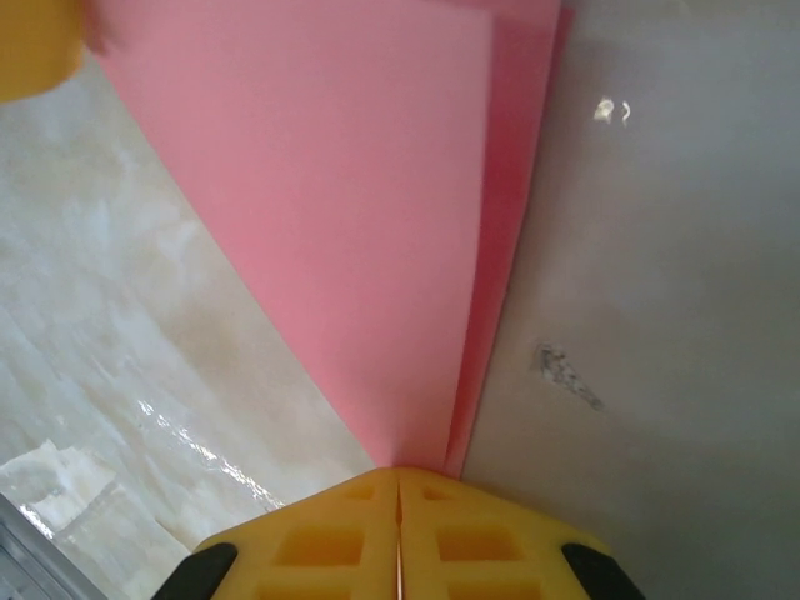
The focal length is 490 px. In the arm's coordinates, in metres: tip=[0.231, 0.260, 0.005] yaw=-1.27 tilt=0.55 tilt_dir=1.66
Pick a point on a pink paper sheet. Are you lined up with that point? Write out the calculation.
Pink paper sheet: at (320, 128)
Going straight down, the gripper lands at: (403, 490)
Offset right in the image ~ -0.011 m
Offset up in the image ~ 0.065 m
Image right, in the arm's axes = (cos(yaw), sin(yaw)) = (cos(-1.27), sin(-1.27)) = (0.296, -0.955)
Image up, in the arm's axes = (-sin(yaw), cos(yaw)) = (0.955, 0.296)
Move = offset right * image right + offset up * image up = -0.011 * (0.296, -0.955) + 0.065 * (0.955, 0.296) = (0.059, 0.030) m
New position = tip + move = (0.231, 0.260) + (0.059, 0.030) = (0.290, 0.290) m
Length of the move = sqrt(0.059**2 + 0.030**2) = 0.066 m
Lined up (within 0.02 m)? 0.066 >= 0.02, so no
